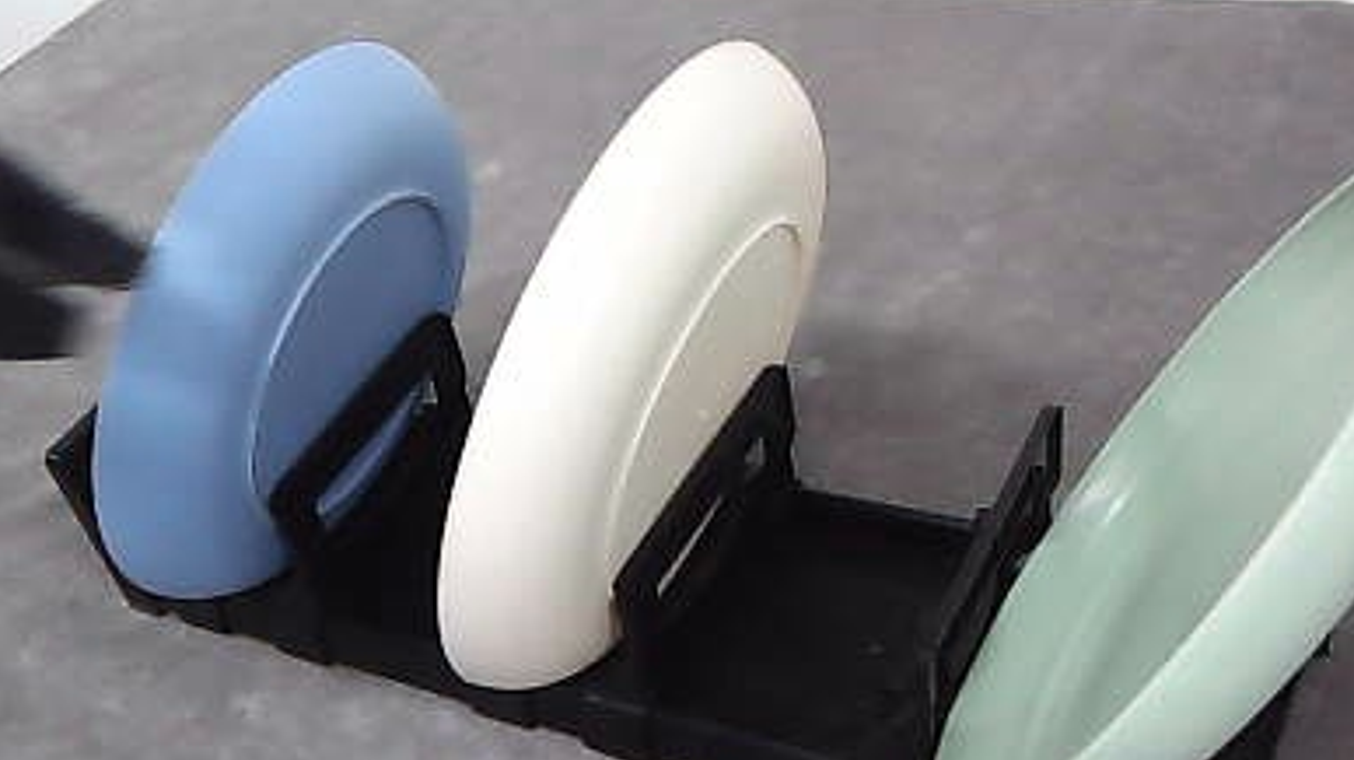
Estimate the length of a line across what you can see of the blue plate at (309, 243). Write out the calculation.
Real size ≈ 18.5 cm
Opposite edges: (117, 558), (425, 82)
Apparent size = √((425 − 117)² + (558 − 82)²) = 567 px
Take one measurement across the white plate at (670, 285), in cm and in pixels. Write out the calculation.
Real size ≈ 18.8 cm
Opposite edges: (449, 661), (797, 81)
Apparent size = √((797 − 449)² + (661 − 81)²) = 676 px
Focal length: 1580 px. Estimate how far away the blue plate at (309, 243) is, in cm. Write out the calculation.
Distance = focal length × real size ÷ apparent size = 1580 × 18.5 ÷ 567 = 51.6 cm
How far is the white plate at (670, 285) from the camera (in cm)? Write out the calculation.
Distance = focal length × real size ÷ apparent size = 1580 × 18.8 ÷ 676 = 43.9 cm
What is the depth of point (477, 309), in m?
0.70
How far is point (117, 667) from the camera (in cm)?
59.1
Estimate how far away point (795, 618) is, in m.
0.52
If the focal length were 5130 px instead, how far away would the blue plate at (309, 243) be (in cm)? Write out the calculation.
Distance = focal length × real size ÷ apparent size = 5130 × 18.5 ÷ 567 = 167.4 cm
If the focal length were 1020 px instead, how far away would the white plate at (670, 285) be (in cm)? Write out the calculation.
Distance = focal length × real size ÷ apparent size = 1020 × 18.8 ÷ 676 = 28.4 cm
